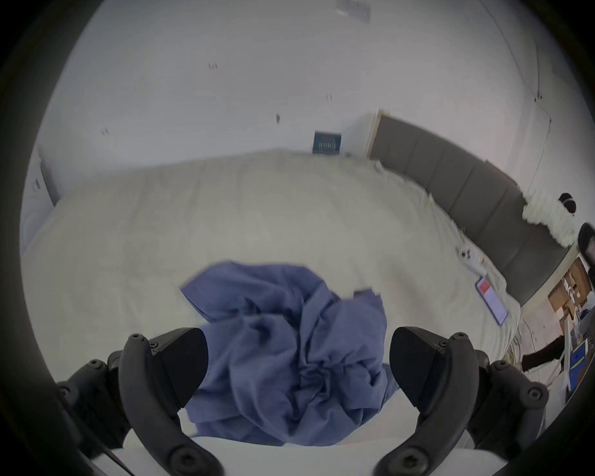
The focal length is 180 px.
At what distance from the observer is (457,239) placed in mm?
489

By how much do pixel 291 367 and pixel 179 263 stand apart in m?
0.299

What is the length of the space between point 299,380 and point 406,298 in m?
0.276

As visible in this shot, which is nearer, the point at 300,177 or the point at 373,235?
the point at 373,235

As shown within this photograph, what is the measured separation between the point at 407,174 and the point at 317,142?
54.4cm

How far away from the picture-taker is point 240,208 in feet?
1.647

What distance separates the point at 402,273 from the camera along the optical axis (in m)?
0.383

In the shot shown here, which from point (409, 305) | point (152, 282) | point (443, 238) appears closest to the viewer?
point (152, 282)

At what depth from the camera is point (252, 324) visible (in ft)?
0.782

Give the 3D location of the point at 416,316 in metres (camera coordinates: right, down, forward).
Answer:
(0.245, 0.162, 0.302)

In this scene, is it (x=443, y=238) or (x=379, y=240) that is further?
(x=443, y=238)

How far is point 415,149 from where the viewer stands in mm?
692

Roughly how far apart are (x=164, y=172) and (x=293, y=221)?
725mm

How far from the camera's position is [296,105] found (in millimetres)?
810

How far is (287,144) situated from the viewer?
94.4cm

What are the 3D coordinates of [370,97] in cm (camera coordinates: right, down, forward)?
(44.6, -87.3, 85.8)

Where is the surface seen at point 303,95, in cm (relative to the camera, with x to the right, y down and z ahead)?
(3.2, -75.8, 77.9)

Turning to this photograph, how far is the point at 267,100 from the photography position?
0.752 meters

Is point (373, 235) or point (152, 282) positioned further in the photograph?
point (373, 235)

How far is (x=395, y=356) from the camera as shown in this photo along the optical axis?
0.250 ft

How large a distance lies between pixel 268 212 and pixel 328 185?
29.1 cm

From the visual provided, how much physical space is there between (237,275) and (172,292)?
0.137 meters

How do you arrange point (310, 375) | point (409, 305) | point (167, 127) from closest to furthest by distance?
point (310, 375) → point (409, 305) → point (167, 127)
